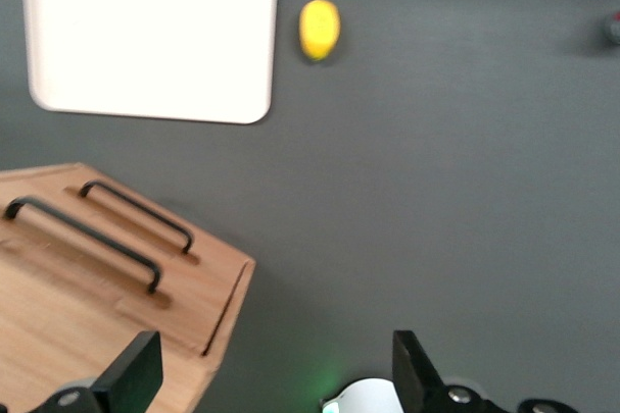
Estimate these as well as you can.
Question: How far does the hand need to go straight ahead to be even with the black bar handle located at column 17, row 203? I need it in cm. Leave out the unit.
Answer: 23.9

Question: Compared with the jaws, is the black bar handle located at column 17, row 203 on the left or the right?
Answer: left

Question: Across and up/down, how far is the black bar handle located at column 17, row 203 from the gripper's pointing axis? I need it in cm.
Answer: 27.2 left, then 2.3 up

